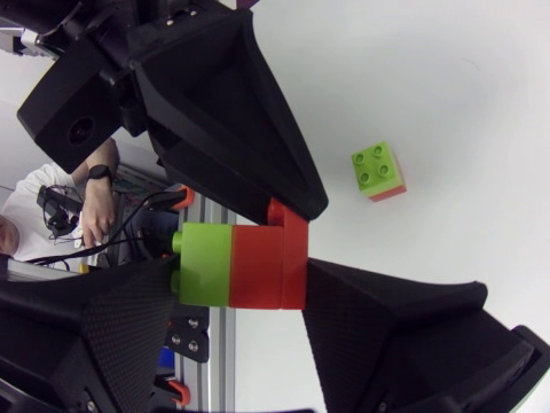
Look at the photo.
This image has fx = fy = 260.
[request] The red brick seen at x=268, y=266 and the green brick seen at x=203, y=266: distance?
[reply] 1.1 inches
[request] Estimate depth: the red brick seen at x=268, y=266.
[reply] 4.3 inches
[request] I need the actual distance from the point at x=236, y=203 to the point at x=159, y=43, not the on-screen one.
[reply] 3.2 inches
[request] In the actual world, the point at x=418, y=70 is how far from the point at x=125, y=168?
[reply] 56.3 inches
